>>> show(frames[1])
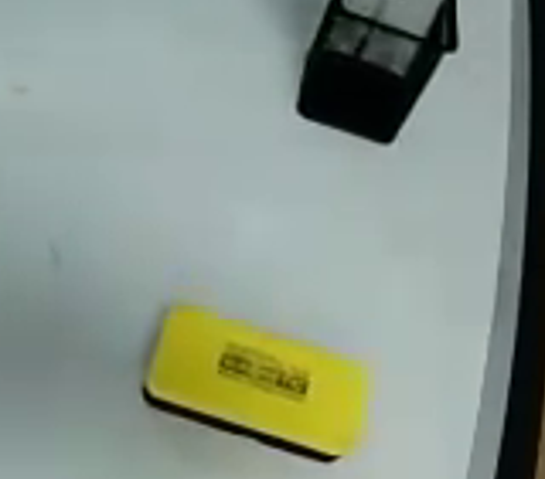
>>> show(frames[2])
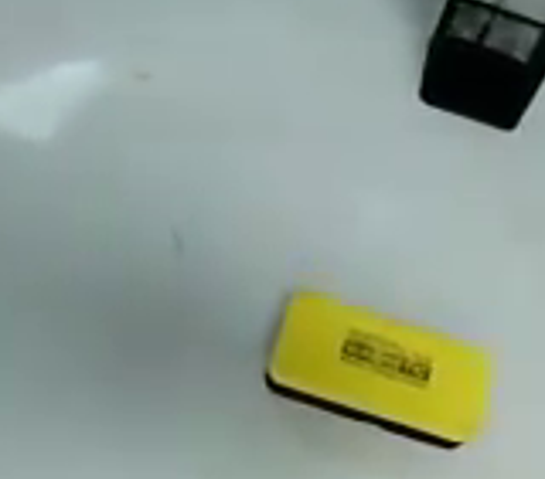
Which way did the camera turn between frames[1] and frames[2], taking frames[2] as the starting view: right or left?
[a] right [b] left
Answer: [a] right
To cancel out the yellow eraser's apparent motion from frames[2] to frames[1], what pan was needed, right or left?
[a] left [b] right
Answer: [a] left
